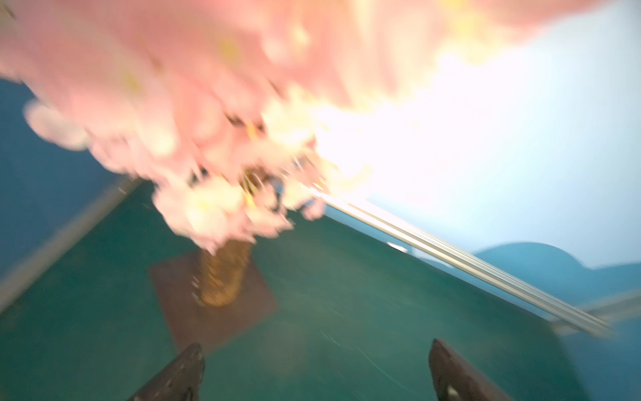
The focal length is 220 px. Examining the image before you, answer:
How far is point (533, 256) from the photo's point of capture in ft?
1.708

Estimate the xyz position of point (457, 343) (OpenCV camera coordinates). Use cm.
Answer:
(28.3, 25.0, 45.3)

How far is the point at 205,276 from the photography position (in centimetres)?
26.2

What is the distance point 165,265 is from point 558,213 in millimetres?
704

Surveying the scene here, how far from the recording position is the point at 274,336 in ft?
1.074

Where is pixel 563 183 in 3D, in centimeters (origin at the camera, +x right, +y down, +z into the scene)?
(43.6, -4.7, 39.7)

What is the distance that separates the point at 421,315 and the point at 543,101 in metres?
0.388

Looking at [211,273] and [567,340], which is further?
[567,340]

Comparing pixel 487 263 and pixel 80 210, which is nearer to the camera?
pixel 80 210

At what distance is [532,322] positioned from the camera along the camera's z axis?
0.595 metres

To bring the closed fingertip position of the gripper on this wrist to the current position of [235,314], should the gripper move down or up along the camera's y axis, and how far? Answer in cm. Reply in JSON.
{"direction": "down", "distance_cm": 8.8}

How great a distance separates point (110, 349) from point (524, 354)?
30.73 inches

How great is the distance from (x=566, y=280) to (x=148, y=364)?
84.9 cm

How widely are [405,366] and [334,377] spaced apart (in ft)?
0.446

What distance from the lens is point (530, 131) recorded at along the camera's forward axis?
351 mm

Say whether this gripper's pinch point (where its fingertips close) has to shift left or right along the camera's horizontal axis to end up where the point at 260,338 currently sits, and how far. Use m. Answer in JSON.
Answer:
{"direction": "left", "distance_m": 0.082}

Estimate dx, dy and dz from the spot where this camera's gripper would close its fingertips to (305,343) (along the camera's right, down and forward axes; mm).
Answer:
(-18, 135, 243)

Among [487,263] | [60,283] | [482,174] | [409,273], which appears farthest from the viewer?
[487,263]

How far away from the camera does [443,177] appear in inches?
17.25

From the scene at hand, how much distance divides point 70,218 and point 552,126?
2.319 ft

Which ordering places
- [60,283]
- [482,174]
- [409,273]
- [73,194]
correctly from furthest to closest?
[409,273] → [482,174] → [73,194] → [60,283]

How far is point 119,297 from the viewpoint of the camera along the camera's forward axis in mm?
280

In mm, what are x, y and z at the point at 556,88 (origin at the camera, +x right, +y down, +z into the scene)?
(329, -160, 309)

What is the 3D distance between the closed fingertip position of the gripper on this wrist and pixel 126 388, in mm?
282

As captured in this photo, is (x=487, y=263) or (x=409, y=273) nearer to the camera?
(x=409, y=273)

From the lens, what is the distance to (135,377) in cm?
24.7

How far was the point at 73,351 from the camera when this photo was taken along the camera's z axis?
9.42 inches
